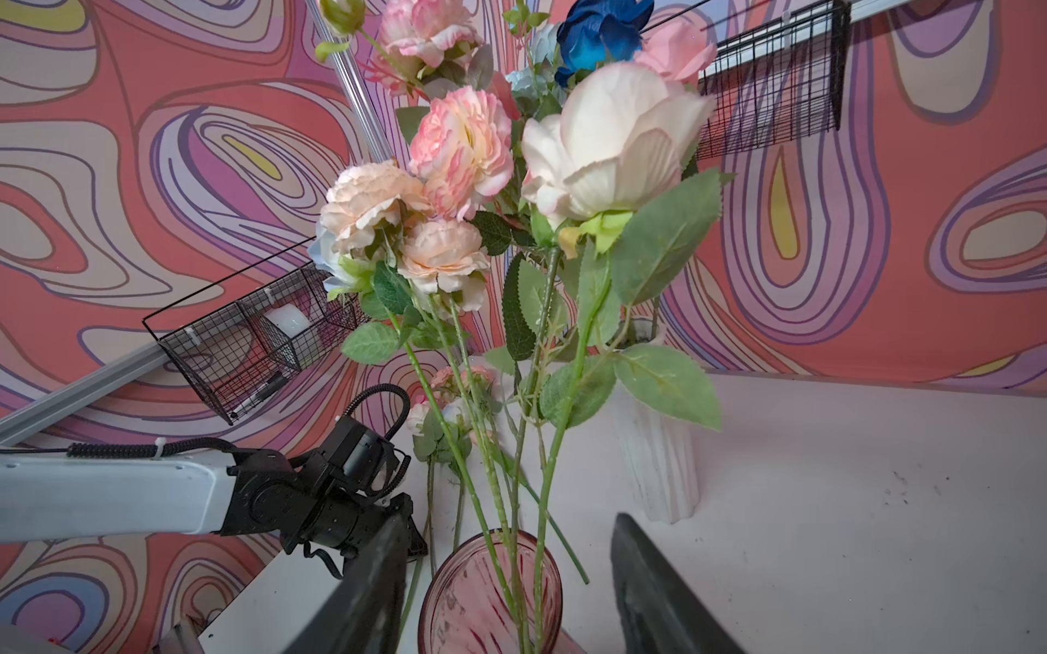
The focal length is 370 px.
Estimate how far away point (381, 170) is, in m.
0.241
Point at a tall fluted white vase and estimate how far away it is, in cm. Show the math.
Pixel: (656, 439)
Opposite edges: (624, 459), (693, 440)
Span in the image = sqrt((693 - 624)^2 + (459 - 440)^2) = 72 px
Actual span: about 8.0 cm
Depth = focal length * actual span / span in the image = 370 * 8.0 / 72 = 41.1 cm
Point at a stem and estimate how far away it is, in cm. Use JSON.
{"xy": [605, 289], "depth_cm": 18.3}
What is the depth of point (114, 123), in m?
0.541
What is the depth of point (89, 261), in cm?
52.3
